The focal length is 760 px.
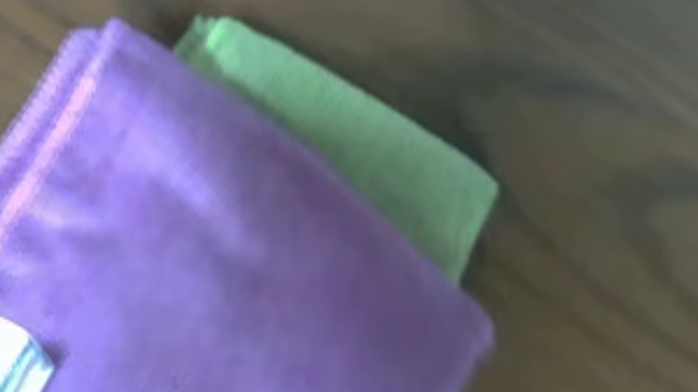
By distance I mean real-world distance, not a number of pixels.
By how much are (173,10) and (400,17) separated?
3.38 inches

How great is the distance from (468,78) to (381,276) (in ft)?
0.356

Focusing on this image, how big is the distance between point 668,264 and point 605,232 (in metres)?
0.028

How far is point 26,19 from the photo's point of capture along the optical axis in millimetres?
258

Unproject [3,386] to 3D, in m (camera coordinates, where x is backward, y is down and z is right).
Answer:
(-0.198, 0.052, -0.095)

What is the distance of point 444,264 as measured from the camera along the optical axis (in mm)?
258

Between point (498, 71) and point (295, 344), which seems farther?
point (498, 71)

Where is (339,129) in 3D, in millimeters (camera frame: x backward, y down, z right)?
(-257, -22, -4)

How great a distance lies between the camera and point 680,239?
0.311 meters

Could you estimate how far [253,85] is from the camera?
250 millimetres

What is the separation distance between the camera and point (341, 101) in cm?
25.8

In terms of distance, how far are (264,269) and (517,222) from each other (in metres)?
0.118

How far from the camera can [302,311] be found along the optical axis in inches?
8.46

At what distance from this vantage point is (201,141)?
0.695 feet

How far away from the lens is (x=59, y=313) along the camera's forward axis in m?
0.202

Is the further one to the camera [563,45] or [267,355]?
[563,45]

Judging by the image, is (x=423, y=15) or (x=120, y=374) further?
(x=423, y=15)

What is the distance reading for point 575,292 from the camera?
296 millimetres

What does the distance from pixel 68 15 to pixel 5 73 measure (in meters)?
0.031

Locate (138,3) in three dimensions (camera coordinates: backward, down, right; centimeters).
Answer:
(-26.9, -7.0, -7.7)

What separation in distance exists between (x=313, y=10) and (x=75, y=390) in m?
0.162
